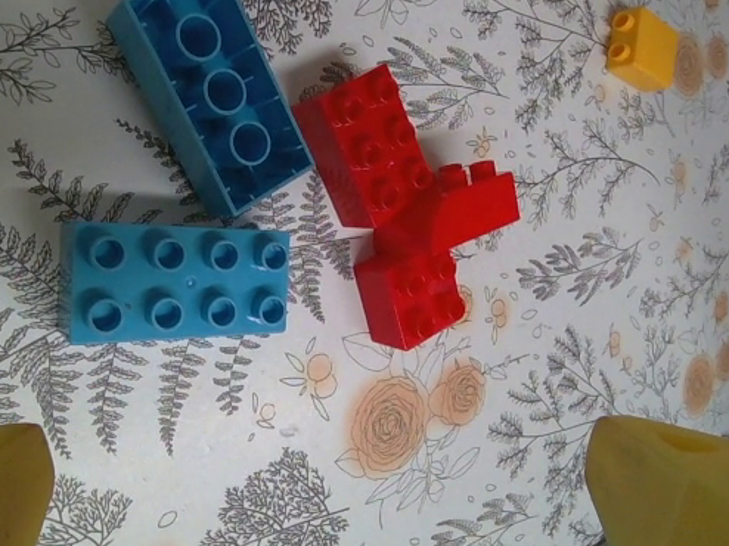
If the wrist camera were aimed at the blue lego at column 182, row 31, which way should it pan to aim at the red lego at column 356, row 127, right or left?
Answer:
Right.
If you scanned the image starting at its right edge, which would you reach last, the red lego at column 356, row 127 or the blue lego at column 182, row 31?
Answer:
The blue lego.
